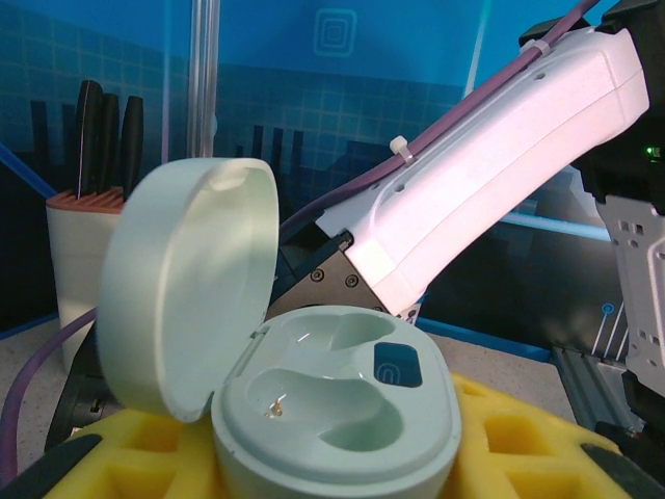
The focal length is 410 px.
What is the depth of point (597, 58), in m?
0.197
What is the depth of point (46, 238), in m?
0.580
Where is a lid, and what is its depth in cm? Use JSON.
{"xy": [188, 270], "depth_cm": 7.5}
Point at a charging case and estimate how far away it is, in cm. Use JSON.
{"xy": [328, 400], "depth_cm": 7.2}
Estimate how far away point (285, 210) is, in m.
0.813
